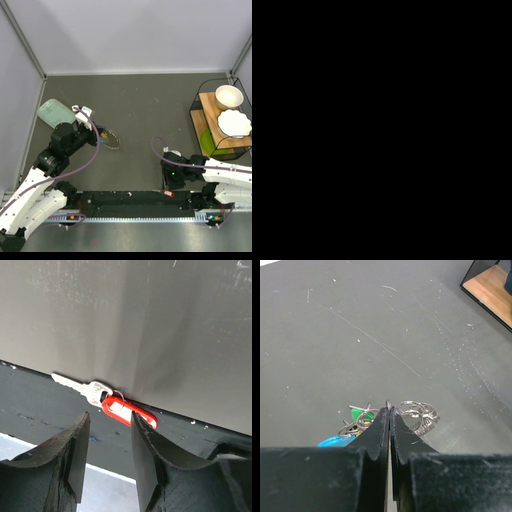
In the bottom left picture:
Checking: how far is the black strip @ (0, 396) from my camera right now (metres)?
about 0.202 metres

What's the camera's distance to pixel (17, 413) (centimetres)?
about 21.1 centimetres

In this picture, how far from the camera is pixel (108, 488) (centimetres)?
about 27.4 centimetres

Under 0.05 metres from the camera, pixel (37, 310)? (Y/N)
N

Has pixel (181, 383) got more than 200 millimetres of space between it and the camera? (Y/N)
N

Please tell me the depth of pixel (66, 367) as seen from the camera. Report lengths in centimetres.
about 15.7 centimetres

